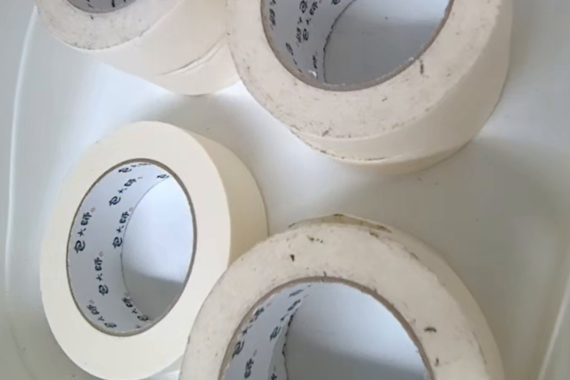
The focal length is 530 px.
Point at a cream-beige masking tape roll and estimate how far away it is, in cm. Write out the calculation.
Location: (122, 327)
Endpoints: (65, 352), (211, 140)
Size in pixels = √((211 - 65)² + (352 - 140)²) = 257 px
Real size ≈ 12.1 cm
Depth = focal length · real size / size in pixels = 530 · 12.1 / 257 = 25.0 cm
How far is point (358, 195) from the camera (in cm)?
26.3
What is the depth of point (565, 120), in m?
0.237
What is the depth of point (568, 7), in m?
0.247
